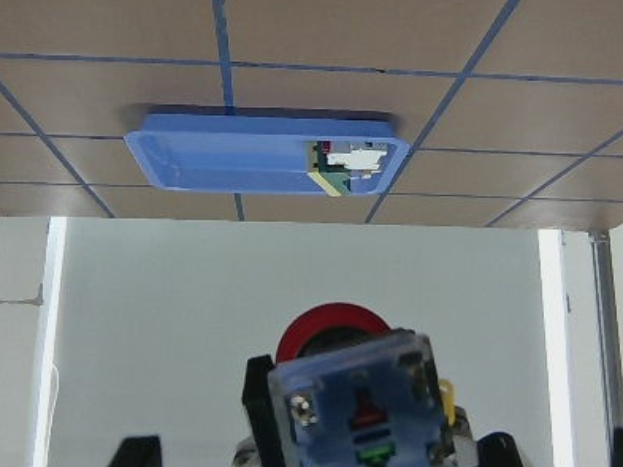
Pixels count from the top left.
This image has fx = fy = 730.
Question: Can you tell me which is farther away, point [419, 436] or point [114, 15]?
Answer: point [114, 15]

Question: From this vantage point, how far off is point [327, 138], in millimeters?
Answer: 846 millimetres

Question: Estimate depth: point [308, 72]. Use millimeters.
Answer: 726 millimetres

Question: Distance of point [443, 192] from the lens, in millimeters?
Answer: 1201 millimetres

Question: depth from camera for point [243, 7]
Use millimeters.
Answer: 598 millimetres

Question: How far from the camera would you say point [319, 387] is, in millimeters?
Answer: 166 millimetres

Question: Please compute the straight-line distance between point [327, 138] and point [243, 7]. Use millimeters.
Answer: 270 millimetres

